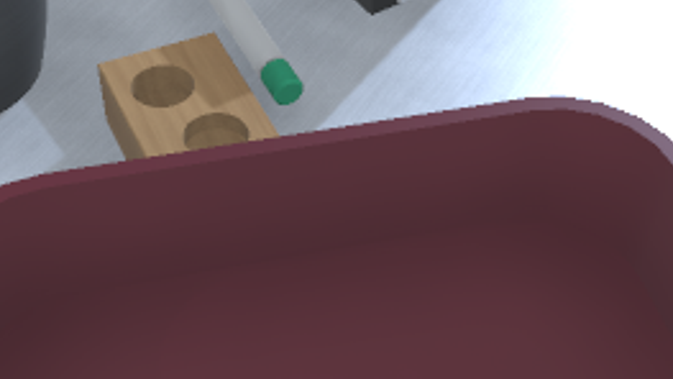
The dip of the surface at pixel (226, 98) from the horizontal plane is 0 deg.
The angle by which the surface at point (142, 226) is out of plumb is 0 deg.
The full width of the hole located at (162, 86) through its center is 19 mm.
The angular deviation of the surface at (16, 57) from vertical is 10 deg.
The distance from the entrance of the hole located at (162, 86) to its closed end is 10 mm.
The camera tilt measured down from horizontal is 46 deg.
